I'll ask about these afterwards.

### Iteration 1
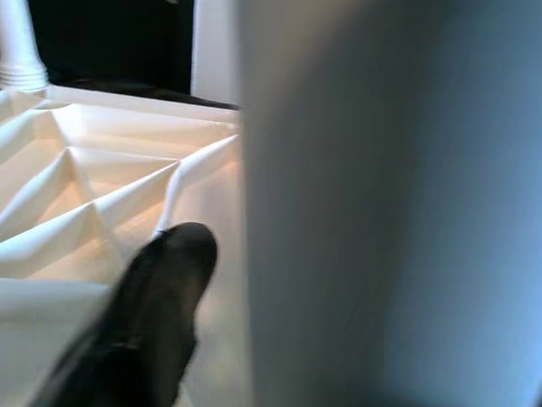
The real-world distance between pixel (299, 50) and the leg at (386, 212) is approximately 0.050 meters.

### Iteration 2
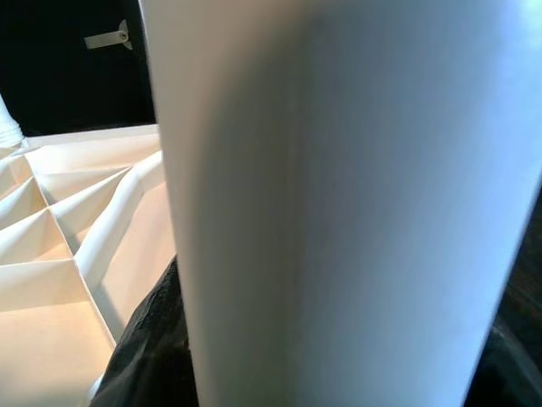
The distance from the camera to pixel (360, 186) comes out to 0.049 meters.

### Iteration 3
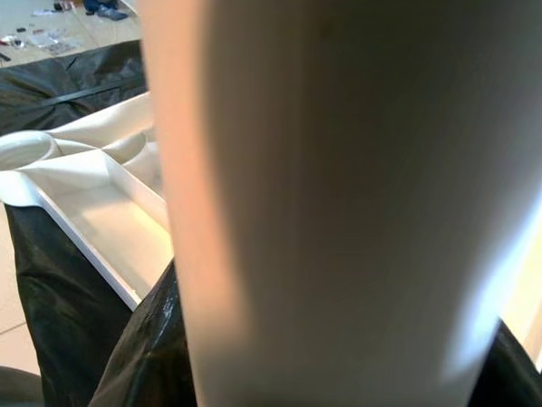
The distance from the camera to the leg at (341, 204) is 0.047 meters.

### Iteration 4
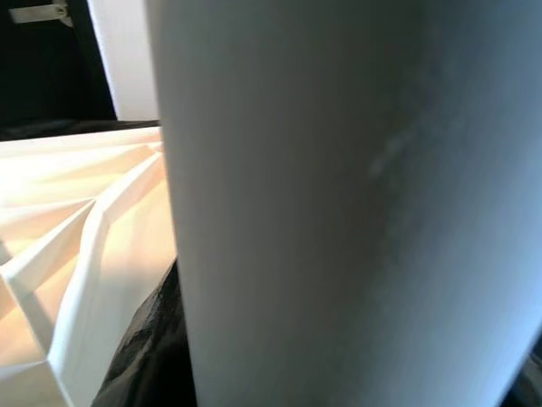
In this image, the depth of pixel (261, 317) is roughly 0.060 meters.
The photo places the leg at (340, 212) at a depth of 0.051 meters.
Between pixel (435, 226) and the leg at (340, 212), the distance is 0.013 meters.
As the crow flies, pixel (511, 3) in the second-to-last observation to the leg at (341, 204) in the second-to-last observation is 0.028 meters.
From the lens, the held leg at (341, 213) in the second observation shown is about 0.050 meters away.
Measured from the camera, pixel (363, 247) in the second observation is 0.052 meters away.
